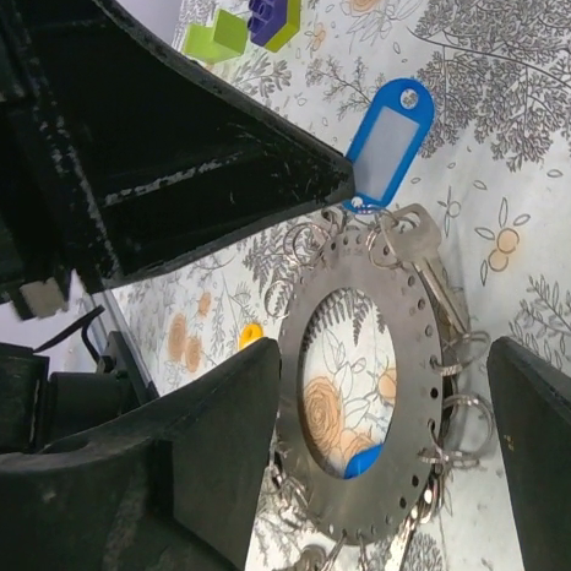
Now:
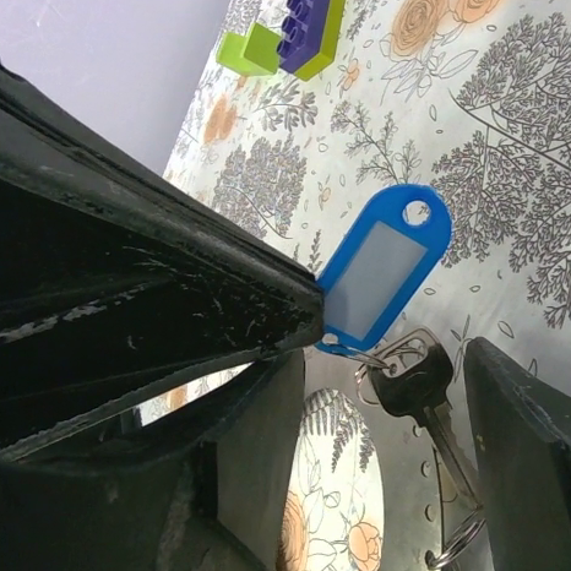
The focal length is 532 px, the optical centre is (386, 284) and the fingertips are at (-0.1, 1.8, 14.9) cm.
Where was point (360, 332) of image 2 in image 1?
[378, 192]
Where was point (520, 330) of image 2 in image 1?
[490, 182]
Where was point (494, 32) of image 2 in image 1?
out of view
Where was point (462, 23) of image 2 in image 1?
out of view
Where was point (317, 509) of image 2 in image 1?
[347, 378]
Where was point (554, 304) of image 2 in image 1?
[512, 155]
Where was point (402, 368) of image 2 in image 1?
[406, 228]
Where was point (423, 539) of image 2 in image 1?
[428, 379]
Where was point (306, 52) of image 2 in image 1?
[275, 23]
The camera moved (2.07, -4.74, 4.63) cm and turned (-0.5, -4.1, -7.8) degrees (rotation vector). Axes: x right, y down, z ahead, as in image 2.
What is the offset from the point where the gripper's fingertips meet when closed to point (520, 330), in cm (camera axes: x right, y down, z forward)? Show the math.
Match in image 1: (490, 182)
Lens distortion: small
With the camera's turn undone = (490, 182) rotated by (0.5, 4.1, 7.8) degrees = (544, 193)
Disparity in y = 193 - 330 = -137 px
Pixels from centre = 193 - 284 = -91 px
Depth = (focal length * move down - pixels from centre * move ahead) / disparity = (532 * (-4.74) - (-91) * 4.63) / (-137) = (-2521.68 - (-421.33)) / (-137) = -2100.35 / (-137) = 15.3 cm
Right of the camera = (x - centre x) * depth / focal length = (520 - 386) * 15.3 / 532 = 3.9 cm
Down from the camera = (y - centre y) * depth / focal length = (330 - 284) * 15.3 / 532 = 1.3 cm
Offset = (right, down, depth) - fingertips = (3.9, 1.3, 15.3) - (-0.1, 1.8, 14.9) = (4.0, -0.5, 0.4) cm
Between the fingers? maybe
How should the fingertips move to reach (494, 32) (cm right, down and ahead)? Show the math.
Match in image 1: out of view, so can't triangulate
Estimated depth ~ 19.5 cm
Right of the camera = (x - centre x) * depth / focal length = (494 - 386) * 19.5 / 532 = 4.0 cm
Down from the camera = (y - centre y) * depth / focal length = (32 - 284) * 19.5 / 532 = -9.2 cm
Offset = (right, down, depth) - fingertips = (4.0, -9.2, 19.5) - (-0.1, 1.8, 14.9) = (4.1, -11.0, 4.6) cm
Between the fingers? no
